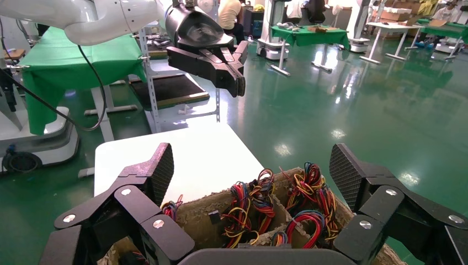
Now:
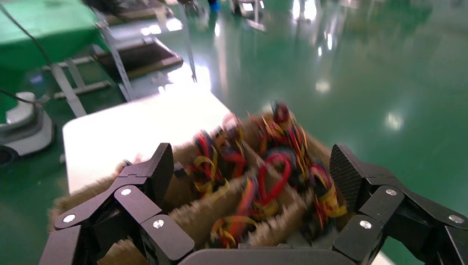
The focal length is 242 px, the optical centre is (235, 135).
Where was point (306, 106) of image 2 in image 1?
[322, 153]
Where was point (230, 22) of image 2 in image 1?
[255, 64]
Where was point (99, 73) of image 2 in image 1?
[127, 94]
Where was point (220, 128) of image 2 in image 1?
[255, 181]
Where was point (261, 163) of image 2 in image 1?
[290, 220]
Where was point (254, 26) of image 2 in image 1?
[277, 70]
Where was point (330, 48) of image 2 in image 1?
[348, 99]
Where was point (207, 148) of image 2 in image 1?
[243, 199]
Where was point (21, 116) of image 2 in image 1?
[55, 128]
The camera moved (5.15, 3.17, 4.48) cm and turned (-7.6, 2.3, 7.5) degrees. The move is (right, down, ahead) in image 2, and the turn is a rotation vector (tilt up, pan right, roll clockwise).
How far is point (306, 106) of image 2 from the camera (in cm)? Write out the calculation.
Same point in image 1: (322, 153)
Lens distortion: small
With the camera's turn undone = (322, 153) rotated by (7.6, -2.3, -7.5) degrees = (311, 110)
Shift in x = 311 - 306 = 5 px, too small to triangulate
Estimated depth ~ 192.7 cm
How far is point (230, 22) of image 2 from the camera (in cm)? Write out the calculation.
Same point in image 1: (255, 64)
Lens distortion: small
With the camera's turn undone = (255, 64) rotated by (7.6, -2.3, -7.5) degrees = (234, 26)
Shift in x = 234 - 230 = 4 px, too small to triangulate
Estimated depth ~ 360.6 cm
